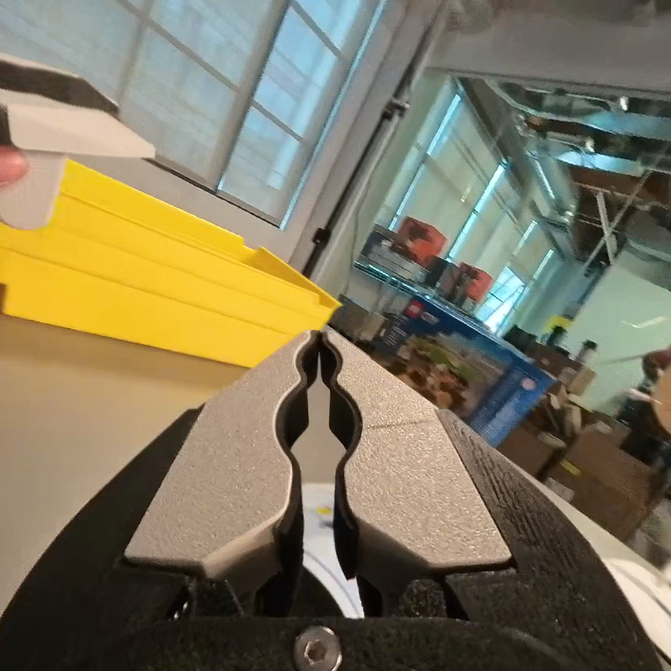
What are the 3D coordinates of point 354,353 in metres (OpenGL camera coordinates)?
(0.005, -0.006, -0.118)

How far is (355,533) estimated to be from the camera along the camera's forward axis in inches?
2.67

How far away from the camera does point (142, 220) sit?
1.561ft

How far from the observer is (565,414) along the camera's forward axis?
8.659 ft

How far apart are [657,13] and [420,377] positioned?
3279 mm

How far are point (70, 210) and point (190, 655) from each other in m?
0.307

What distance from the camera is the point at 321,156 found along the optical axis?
3660 millimetres

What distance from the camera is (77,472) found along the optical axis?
7.53 inches

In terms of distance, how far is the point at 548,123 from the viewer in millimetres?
4201

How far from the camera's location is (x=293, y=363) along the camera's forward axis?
4.42 inches

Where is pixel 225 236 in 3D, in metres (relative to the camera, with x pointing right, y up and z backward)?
(-0.146, 0.124, -0.542)

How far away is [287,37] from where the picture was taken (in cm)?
311.9

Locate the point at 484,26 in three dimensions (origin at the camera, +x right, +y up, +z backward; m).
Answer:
(1.059, 2.201, -3.227)

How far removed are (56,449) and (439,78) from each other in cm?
413.3

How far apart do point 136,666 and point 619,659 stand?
0.200 ft

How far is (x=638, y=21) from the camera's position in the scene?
2572 mm
